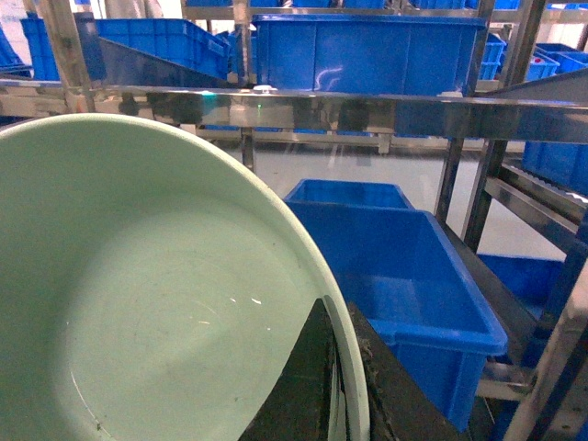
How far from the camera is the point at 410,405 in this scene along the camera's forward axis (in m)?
0.066

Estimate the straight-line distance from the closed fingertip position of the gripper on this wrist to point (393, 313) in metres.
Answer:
0.674

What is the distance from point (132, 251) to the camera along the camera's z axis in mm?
114

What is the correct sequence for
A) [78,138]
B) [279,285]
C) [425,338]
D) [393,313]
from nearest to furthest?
[78,138] → [279,285] → [425,338] → [393,313]

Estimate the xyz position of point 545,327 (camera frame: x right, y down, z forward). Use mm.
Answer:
(382, 153, 578)

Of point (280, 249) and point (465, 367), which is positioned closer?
point (280, 249)

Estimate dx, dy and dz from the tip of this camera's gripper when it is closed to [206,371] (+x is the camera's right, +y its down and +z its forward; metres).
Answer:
(-0.038, 0.020, 0.010)

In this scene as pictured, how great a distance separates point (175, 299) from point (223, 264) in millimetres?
20

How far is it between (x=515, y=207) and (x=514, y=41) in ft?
1.372

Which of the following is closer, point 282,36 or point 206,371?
point 206,371

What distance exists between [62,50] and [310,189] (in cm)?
85.5

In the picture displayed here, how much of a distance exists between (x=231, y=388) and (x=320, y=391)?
2.02 inches

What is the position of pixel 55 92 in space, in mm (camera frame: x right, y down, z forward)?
(-316, -177, 471)

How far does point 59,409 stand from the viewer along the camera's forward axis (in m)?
0.114

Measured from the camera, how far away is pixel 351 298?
2.575ft

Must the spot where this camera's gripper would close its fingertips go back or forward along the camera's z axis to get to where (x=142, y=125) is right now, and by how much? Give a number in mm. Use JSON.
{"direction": "back", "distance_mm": 30}

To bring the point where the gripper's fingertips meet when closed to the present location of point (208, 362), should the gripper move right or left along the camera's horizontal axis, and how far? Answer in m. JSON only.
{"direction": "left", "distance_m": 0.037}

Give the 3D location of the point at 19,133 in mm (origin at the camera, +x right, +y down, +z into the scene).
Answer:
(-59, -20, 76)

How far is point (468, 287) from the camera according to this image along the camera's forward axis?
1.592ft

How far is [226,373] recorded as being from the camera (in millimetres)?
110

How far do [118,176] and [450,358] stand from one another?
407mm

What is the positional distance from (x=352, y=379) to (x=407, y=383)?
0.012 metres

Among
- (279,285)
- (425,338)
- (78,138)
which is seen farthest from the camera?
(425,338)

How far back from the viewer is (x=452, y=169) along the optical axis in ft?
3.729

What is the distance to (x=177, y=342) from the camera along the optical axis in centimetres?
11.3

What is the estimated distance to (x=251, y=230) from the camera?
0.333 ft

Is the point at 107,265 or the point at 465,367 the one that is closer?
the point at 107,265
